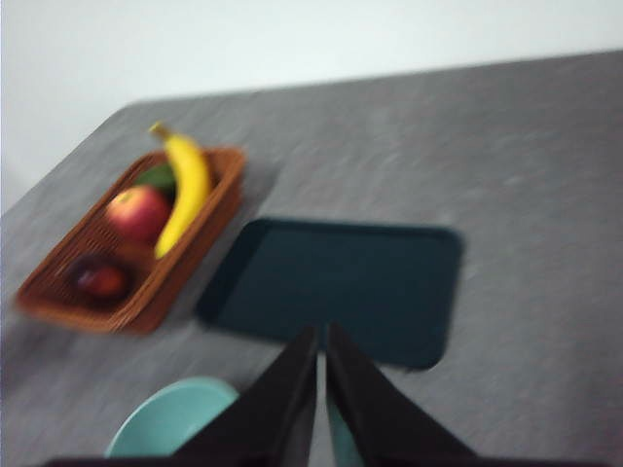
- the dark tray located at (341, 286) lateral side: right
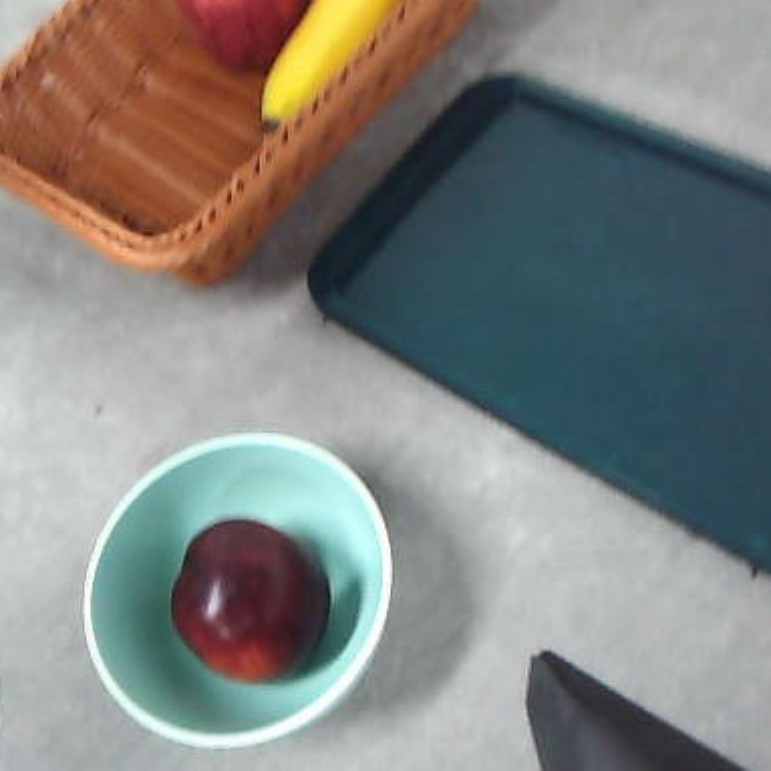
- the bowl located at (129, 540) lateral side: left
